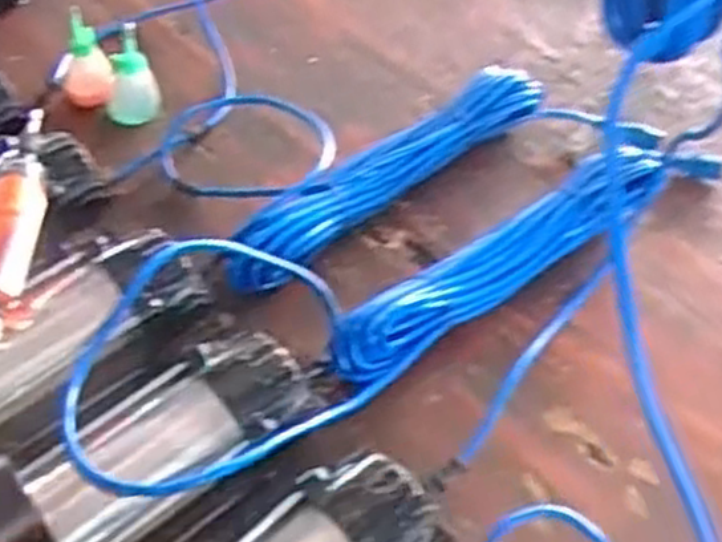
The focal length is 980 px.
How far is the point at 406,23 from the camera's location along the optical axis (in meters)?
1.003

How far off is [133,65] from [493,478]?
50.0 cm

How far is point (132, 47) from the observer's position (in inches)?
35.99

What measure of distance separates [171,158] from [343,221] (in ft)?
0.555

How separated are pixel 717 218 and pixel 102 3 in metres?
0.694

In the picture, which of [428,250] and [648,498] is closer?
[648,498]

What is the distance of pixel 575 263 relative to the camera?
0.845 m

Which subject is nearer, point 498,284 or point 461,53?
point 498,284

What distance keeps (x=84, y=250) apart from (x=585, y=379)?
0.399 m

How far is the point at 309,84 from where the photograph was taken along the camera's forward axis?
1024mm

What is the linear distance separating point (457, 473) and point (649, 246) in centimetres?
28.1

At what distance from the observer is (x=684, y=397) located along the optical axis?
2.604 feet

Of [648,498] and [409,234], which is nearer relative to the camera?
[648,498]

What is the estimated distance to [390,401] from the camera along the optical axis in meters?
0.760

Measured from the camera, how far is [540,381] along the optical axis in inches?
31.19

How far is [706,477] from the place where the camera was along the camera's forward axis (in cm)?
75.7

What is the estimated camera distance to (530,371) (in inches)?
31.25

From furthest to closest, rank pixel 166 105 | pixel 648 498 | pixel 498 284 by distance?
pixel 166 105 > pixel 498 284 > pixel 648 498

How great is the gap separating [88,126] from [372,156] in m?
0.282

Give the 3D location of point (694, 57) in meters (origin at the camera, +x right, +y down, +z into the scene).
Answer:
(0.353, -0.227, 1.035)

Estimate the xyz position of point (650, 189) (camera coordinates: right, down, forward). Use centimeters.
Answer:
(25.2, -7.3, 86.5)

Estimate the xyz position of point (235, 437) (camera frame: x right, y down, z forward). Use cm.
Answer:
(-8.4, 10.9, 67.2)

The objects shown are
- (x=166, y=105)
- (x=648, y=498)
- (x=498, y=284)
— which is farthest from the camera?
(x=166, y=105)
